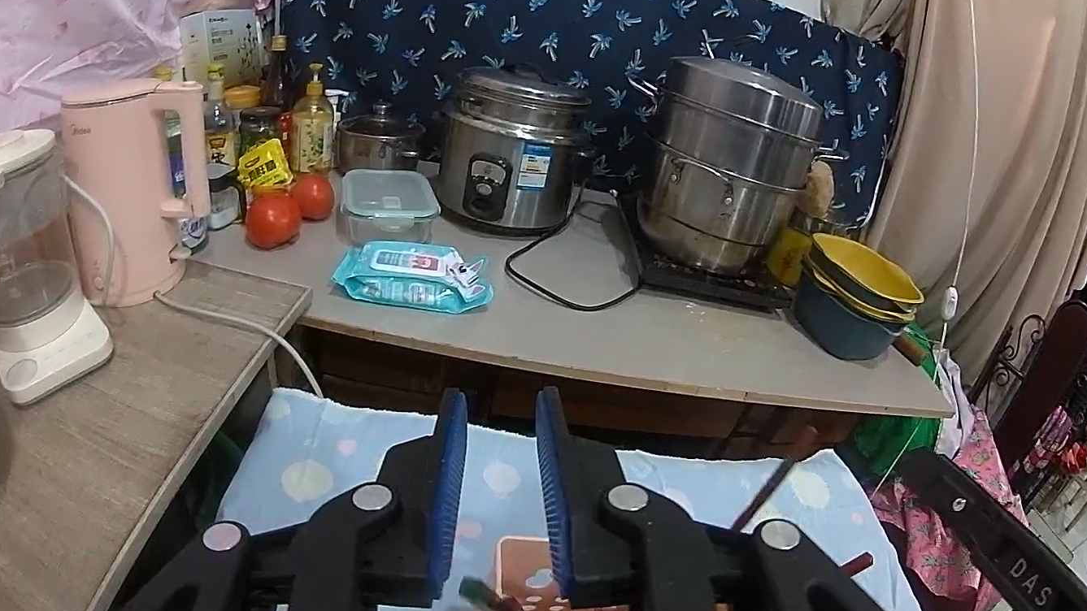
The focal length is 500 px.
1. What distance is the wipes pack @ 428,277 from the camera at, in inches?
Depth: 24.3 inches.
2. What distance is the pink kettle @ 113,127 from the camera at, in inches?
Depth: 14.9 inches.
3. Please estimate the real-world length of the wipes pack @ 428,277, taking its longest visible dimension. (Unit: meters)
Probably 0.200 meters.
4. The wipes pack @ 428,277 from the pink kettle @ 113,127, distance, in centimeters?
Straight line: 41.6 centimeters.
